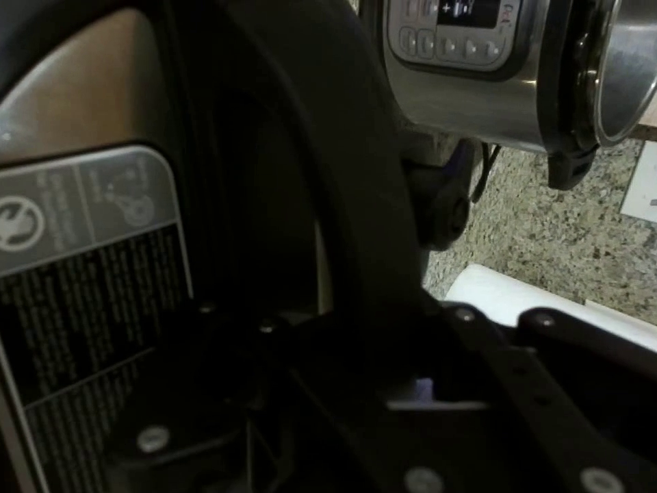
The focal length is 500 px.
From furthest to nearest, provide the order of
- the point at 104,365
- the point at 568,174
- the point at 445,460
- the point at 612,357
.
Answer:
the point at 568,174 > the point at 104,365 > the point at 612,357 > the point at 445,460

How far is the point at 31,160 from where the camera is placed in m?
0.118

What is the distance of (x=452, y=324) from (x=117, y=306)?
0.091 m

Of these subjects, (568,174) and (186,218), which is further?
(568,174)

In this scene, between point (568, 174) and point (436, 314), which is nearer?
point (436, 314)

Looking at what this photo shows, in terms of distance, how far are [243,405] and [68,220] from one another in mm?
70

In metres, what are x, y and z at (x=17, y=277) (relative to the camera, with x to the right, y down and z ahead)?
(-0.077, 0.008, 0.121)

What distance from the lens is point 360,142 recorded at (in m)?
0.125

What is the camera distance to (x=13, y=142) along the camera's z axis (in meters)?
0.115

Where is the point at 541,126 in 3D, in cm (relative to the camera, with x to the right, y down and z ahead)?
(16.3, -9.3, 39.6)

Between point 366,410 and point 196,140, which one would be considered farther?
point 196,140

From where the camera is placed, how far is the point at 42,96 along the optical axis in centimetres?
11.8

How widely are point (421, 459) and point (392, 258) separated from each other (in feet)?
0.197

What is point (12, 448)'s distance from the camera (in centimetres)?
12.6

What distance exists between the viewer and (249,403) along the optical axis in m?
0.096

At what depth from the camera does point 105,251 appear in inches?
5.27

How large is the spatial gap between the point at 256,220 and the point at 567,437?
0.098 meters

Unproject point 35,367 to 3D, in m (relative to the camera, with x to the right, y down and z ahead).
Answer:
(-0.076, 0.031, 0.127)

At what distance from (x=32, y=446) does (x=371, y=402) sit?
0.098m

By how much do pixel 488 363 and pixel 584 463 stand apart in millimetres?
28

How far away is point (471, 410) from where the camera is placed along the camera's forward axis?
0.096 m

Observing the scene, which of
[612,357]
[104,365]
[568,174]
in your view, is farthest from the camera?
[568,174]

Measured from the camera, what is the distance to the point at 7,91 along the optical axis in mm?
114
